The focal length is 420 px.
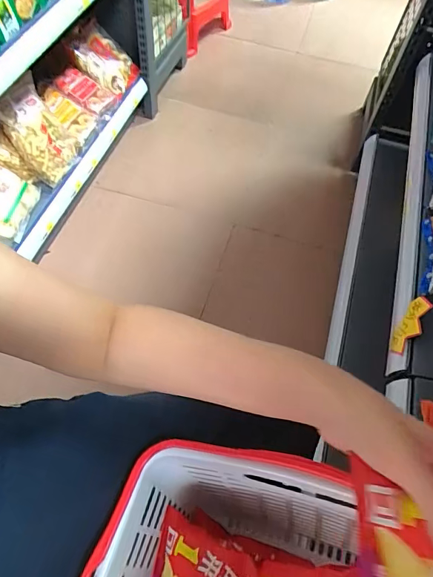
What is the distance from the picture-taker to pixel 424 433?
0.243 m

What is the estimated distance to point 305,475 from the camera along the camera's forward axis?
36.0 cm

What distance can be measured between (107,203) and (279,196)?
1.803ft

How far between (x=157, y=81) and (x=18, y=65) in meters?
0.576

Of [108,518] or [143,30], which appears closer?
[108,518]

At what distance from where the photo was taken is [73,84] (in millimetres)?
1223

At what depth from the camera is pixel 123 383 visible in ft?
1.186

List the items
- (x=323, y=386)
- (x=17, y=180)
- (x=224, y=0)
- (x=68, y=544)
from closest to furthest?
(x=323, y=386), (x=68, y=544), (x=17, y=180), (x=224, y=0)

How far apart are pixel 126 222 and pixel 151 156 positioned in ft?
0.894

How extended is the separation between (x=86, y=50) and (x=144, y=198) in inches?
17.56

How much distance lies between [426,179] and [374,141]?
62.2cm

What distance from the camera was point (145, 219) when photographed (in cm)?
133.0

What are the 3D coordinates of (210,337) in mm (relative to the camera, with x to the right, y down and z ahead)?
(-4, 38, 323)

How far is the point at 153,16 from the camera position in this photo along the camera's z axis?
127.5 cm

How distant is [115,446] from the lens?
0.412 meters

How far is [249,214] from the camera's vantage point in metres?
1.308

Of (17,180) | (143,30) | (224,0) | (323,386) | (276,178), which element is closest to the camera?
(323,386)

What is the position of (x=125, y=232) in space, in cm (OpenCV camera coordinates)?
(-29.1, -18.0, 133.7)

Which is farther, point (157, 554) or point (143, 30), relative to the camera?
point (143, 30)

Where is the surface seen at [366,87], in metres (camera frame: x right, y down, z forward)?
(0.608, -0.816, 1.689)

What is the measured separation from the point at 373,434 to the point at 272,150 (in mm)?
1349

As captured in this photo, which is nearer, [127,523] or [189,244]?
[127,523]

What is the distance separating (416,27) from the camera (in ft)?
3.562
